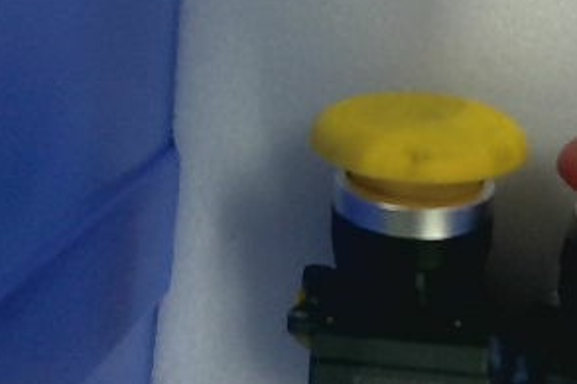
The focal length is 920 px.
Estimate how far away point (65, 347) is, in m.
0.15
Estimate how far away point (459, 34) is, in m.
0.18
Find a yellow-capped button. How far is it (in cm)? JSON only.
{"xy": [410, 146], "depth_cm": 16.1}
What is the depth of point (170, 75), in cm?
18.3
